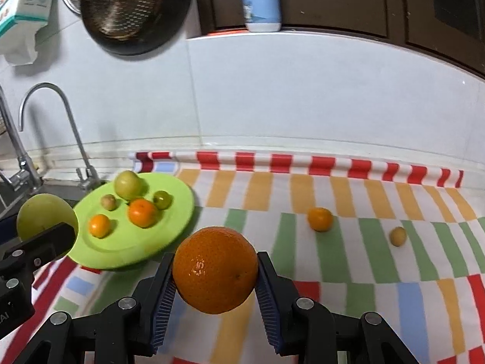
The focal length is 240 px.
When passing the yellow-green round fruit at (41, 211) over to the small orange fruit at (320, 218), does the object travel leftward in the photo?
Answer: no
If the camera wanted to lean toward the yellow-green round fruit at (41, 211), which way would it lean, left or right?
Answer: left
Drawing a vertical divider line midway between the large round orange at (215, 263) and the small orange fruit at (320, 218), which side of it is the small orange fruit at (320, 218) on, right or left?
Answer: right
